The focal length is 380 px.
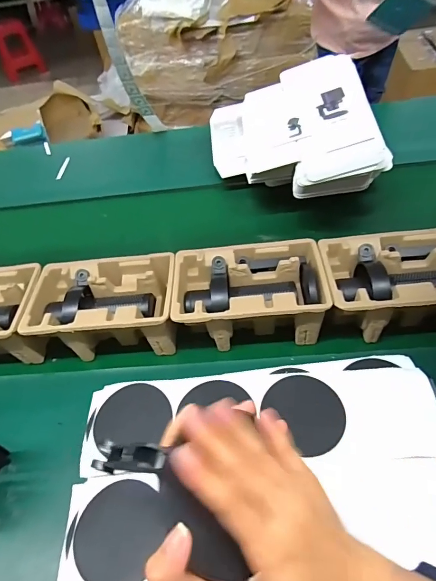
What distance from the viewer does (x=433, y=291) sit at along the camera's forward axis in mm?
491

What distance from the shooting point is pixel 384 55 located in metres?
1.30

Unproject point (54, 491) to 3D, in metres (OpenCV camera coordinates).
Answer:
(-0.218, 0.268, 0.502)

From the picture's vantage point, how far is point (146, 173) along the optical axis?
1.10m

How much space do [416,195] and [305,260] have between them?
49.7 cm

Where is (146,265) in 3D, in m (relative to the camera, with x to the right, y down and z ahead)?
(-0.118, -0.041, 0.622)

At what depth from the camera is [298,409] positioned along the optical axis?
438 mm

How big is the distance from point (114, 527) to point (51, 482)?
0.541 ft

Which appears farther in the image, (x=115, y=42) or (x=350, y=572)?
(x=115, y=42)

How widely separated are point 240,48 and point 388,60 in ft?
2.54

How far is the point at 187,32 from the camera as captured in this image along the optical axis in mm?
1663

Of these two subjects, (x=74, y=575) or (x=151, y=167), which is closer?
(x=74, y=575)

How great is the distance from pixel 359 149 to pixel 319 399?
1.700ft

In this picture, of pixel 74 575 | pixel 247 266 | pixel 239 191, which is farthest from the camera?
pixel 239 191

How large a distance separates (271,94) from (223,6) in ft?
3.56

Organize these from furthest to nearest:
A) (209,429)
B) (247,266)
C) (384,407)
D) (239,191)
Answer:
(239,191) > (247,266) > (384,407) > (209,429)

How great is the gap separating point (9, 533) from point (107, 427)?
191 mm

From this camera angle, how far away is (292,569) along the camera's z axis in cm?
22.4

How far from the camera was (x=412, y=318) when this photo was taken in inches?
22.67

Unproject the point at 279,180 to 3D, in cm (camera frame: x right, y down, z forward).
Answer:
(13.1, -23.7, 80.6)

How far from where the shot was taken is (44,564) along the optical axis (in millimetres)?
449

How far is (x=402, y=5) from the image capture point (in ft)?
3.49

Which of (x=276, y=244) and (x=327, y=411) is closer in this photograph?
(x=327, y=411)
